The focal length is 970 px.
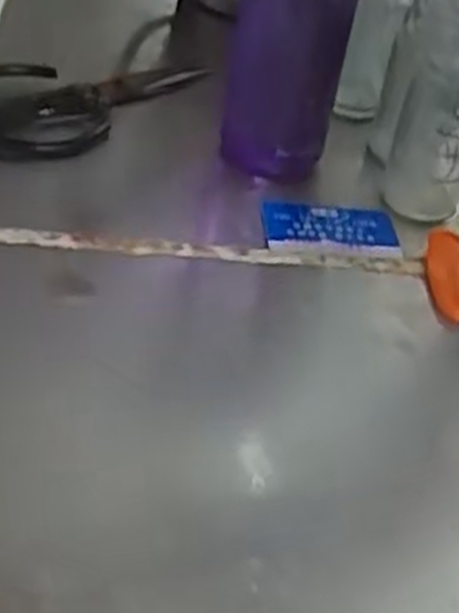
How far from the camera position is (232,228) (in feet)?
2.137

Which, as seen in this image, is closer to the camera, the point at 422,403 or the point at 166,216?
the point at 422,403

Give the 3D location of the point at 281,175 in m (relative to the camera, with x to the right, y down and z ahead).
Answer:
(0.034, -0.087, 0.643)

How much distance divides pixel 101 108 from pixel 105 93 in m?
0.023

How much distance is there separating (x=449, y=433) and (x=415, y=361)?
0.061 m

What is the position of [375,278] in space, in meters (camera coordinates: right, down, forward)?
(0.088, -0.017, 0.585)

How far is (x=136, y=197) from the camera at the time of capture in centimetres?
63.9

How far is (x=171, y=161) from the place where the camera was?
2.115 feet

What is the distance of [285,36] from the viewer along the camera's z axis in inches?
23.78

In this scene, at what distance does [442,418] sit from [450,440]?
1.8 centimetres

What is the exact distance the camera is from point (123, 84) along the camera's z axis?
705mm

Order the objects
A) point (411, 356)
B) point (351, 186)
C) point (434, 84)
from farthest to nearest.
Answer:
point (351, 186) → point (434, 84) → point (411, 356)

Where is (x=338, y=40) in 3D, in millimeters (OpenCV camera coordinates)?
(67, -163, 598)

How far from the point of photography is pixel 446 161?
615 millimetres

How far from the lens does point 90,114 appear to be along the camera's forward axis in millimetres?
683

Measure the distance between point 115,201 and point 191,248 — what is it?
0.092 meters

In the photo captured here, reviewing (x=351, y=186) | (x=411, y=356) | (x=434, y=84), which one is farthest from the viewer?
(x=351, y=186)

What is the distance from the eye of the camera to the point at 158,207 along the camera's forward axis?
0.641 meters

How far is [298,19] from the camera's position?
1.947 feet

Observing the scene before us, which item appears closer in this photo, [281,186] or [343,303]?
[343,303]

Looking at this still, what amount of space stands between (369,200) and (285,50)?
120mm

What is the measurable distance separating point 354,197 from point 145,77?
0.186 meters

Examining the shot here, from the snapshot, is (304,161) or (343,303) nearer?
(343,303)
